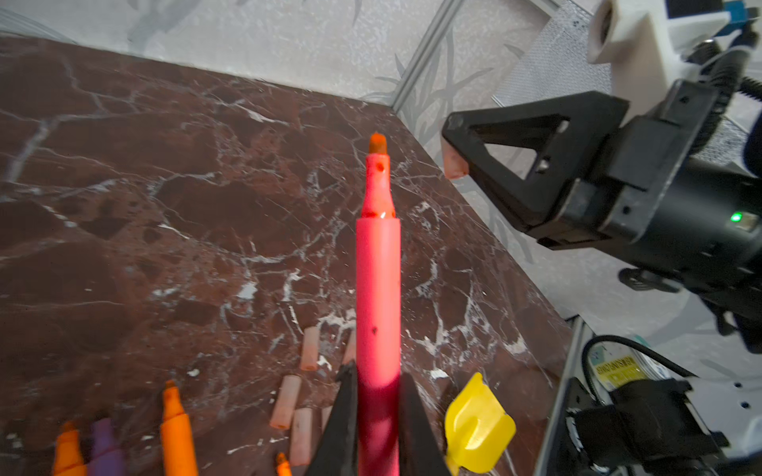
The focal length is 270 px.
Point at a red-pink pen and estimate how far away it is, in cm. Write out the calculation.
Location: (377, 223)
Edge pixels: (356, 304), (400, 304)
Size in the image = 400 - 356 = 44 px
Physical size ≈ 1.3 cm
Depth = focal length * physical size / size in the image = 270 * 1.3 / 44 = 8.0 cm
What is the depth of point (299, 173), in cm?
41.1
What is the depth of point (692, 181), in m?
0.120
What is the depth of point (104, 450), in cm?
16.2
